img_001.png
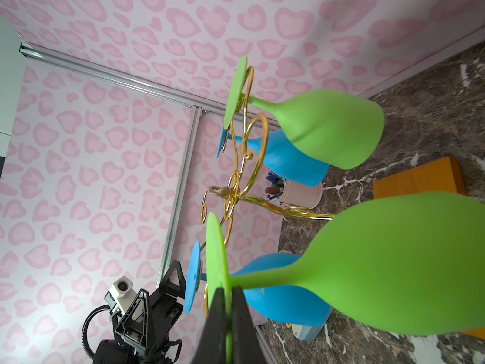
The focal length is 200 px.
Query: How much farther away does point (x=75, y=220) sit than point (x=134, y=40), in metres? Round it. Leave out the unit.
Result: 0.12
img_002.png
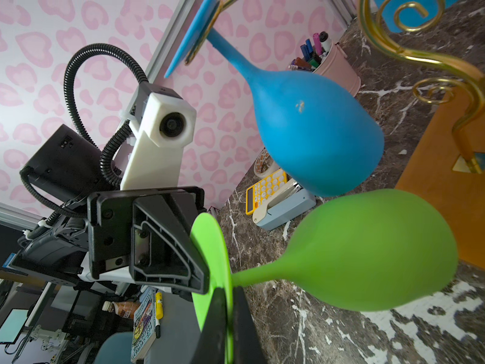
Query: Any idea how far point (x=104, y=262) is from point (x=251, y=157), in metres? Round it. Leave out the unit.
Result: 0.64
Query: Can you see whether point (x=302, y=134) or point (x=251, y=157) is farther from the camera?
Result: point (x=251, y=157)
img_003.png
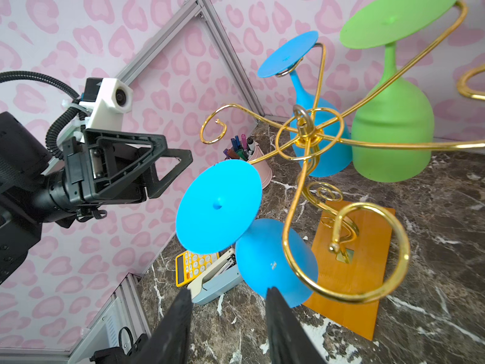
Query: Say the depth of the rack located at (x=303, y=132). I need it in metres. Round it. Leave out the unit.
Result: 0.18
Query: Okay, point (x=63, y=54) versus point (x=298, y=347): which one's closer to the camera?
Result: point (x=298, y=347)
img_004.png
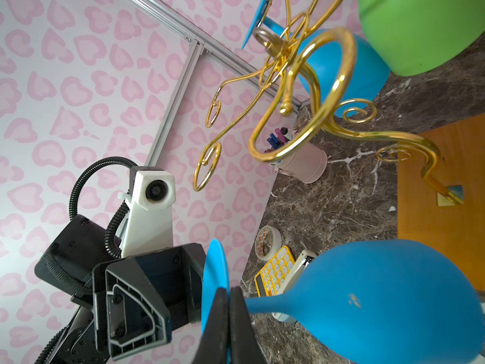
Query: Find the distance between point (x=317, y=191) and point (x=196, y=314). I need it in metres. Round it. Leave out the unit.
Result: 0.42
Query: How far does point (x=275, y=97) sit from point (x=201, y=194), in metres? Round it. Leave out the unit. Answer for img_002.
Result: 0.11
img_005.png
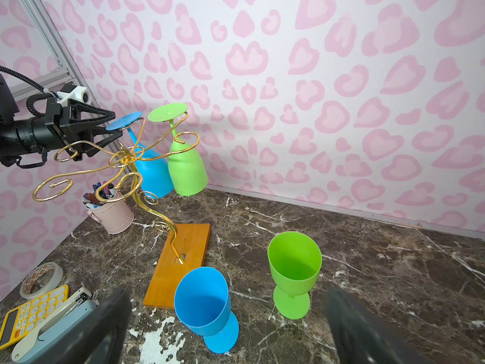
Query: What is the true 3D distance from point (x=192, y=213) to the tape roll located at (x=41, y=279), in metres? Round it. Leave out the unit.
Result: 0.45
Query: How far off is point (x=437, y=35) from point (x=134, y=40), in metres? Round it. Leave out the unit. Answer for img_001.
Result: 0.63
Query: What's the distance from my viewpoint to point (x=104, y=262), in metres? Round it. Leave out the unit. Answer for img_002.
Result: 0.15
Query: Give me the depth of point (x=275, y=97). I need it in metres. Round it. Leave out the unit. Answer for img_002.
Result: 0.15
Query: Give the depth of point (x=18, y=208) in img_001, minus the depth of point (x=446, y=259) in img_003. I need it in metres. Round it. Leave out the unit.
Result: 0.24
